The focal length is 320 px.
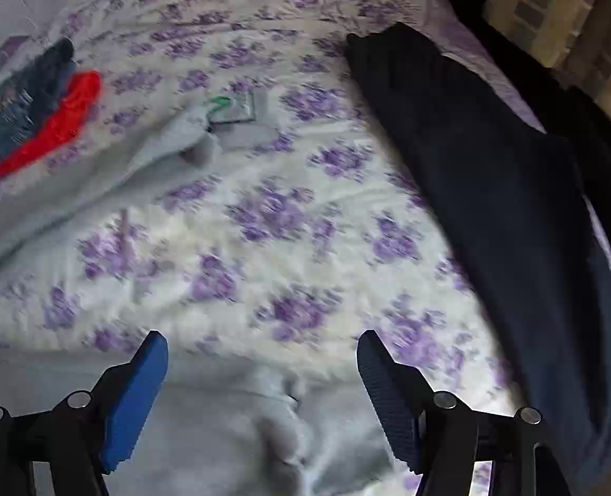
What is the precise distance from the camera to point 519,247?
0.264m

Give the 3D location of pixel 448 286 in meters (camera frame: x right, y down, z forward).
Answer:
(0.121, 0.032, 0.253)

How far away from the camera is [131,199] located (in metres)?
0.291

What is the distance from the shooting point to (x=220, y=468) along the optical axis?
0.593 feet

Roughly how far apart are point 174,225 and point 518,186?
0.357 meters

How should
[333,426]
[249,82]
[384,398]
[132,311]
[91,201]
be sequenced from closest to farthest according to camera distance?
[384,398] < [333,426] < [132,311] < [91,201] < [249,82]

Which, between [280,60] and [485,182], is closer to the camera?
[485,182]

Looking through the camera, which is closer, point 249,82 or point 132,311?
point 132,311

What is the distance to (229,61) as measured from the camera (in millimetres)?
387

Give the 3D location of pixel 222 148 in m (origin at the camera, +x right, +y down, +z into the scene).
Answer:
(-0.084, -0.103, 0.316)

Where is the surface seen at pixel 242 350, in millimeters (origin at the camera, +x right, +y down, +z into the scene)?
(-46, 77, 233)

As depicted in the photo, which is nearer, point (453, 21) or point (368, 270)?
point (368, 270)

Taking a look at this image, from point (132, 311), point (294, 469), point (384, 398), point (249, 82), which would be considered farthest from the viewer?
point (249, 82)

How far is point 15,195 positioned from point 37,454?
41.6cm

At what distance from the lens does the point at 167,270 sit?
0.852ft

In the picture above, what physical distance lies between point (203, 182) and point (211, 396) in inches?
7.80

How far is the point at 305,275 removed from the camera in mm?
259

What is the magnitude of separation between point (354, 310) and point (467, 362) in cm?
10.4

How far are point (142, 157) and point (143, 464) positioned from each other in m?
0.257

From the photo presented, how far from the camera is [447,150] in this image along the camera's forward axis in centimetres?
30.9

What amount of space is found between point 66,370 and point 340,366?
8.63 inches

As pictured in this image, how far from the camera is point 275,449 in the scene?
18.8 centimetres

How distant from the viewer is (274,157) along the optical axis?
1.025 ft
